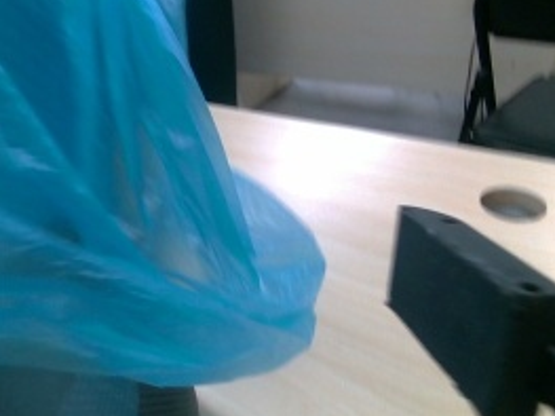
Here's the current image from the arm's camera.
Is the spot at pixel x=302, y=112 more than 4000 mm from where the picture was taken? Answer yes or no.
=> No.
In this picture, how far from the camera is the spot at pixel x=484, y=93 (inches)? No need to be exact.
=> 42 in.
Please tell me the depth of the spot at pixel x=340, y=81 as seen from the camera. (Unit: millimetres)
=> 1781 mm.
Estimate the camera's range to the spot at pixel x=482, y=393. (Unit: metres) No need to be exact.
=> 0.07 m.
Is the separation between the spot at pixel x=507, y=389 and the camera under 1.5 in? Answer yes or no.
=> No.
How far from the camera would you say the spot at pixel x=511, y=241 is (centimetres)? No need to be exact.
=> 40 cm.
